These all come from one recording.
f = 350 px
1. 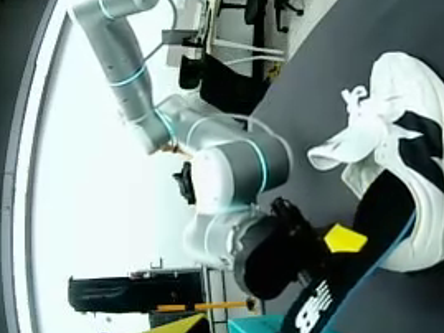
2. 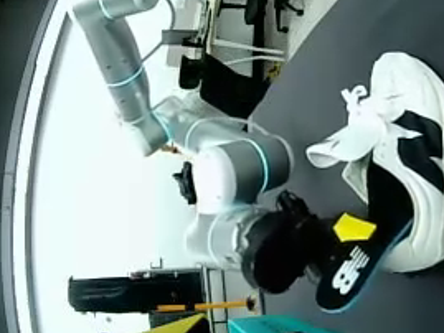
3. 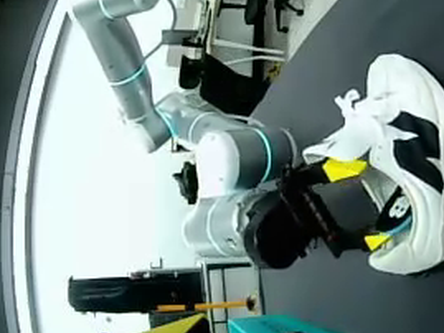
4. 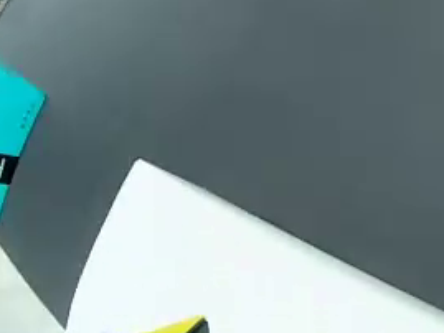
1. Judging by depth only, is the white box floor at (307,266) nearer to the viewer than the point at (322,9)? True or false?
True.
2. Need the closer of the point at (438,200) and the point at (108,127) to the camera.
The point at (438,200).
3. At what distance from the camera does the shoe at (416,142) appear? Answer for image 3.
~0.33m.
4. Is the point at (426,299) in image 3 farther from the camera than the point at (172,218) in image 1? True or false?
False.
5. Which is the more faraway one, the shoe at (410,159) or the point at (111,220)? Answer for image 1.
The point at (111,220).
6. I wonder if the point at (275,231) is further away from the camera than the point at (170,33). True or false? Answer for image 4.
False.
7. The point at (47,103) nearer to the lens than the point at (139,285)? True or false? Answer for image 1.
False.
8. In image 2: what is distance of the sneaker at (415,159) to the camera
~0.32m.
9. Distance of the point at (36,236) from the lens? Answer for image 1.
~3.14m.
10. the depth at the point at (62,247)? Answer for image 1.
~3.15m.
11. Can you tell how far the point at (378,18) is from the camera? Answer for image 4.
~0.40m.
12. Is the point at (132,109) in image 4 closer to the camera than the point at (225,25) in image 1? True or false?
True.
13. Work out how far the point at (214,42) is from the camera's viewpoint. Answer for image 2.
~3.36m.
